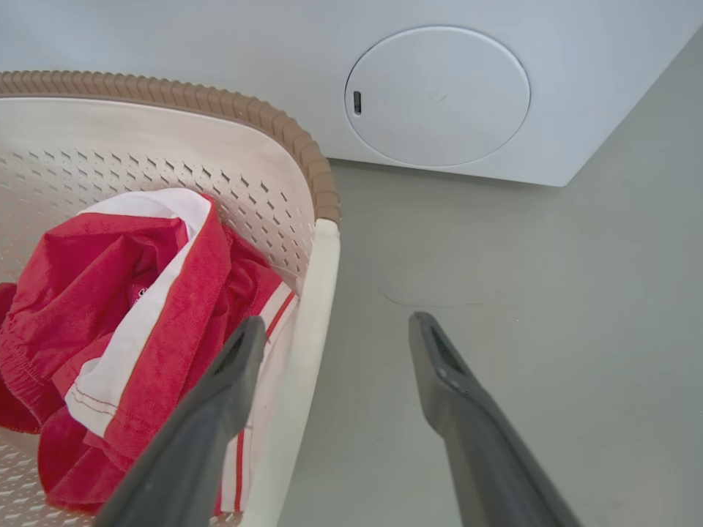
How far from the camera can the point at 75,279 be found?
0.593 feet

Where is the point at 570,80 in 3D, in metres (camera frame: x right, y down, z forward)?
(0.105, -0.088, 0.175)

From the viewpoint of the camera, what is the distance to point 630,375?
0.243 metres

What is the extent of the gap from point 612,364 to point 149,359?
0.282 metres

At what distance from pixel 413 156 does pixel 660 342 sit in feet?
0.685

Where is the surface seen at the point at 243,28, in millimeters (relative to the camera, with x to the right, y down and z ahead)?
(-55, -122, 180)

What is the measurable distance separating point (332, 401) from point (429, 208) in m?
0.164

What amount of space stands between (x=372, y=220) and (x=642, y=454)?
234 mm

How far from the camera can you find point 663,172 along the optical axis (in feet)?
0.951

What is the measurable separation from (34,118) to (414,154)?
21.9cm

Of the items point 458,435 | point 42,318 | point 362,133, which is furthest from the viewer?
point 362,133

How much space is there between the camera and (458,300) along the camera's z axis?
0.269m

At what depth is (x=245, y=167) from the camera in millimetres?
167

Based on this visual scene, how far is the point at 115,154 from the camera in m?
0.182

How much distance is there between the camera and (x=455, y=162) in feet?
0.821

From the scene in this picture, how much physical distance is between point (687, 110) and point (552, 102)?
0.220 metres

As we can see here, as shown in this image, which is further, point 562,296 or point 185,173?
point 562,296

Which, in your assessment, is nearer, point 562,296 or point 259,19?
point 259,19

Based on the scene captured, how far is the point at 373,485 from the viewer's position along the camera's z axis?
23.1 cm

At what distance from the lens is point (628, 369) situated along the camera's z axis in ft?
0.800

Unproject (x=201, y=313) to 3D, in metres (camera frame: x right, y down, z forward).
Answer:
(-0.074, 0.025, 0.173)

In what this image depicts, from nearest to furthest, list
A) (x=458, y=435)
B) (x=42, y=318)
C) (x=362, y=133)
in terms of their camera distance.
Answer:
(x=458, y=435), (x=42, y=318), (x=362, y=133)

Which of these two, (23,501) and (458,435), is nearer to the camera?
(458,435)
